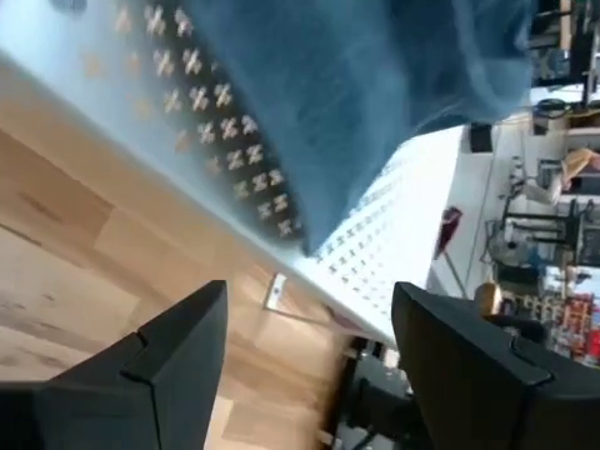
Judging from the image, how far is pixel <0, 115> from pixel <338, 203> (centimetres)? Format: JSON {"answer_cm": 18.1}
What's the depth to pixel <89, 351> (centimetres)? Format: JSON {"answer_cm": 25.0}
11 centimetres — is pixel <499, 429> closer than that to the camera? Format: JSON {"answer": true}
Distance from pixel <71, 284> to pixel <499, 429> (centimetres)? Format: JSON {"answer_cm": 24.3}
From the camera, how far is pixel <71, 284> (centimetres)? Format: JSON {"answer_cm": 23.8}
